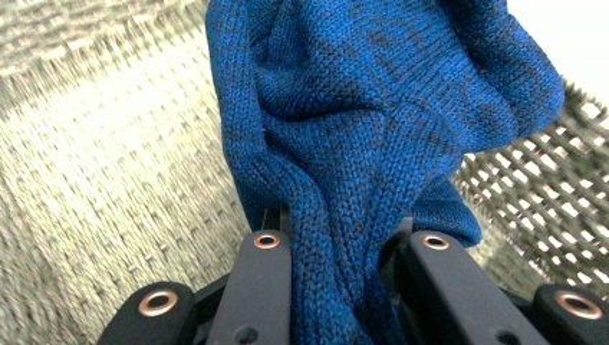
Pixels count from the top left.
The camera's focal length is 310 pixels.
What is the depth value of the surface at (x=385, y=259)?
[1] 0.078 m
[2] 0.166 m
1
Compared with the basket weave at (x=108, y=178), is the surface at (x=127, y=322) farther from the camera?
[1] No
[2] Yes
1
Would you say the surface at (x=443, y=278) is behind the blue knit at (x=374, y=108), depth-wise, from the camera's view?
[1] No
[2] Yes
1
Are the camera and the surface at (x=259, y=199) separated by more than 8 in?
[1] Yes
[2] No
2
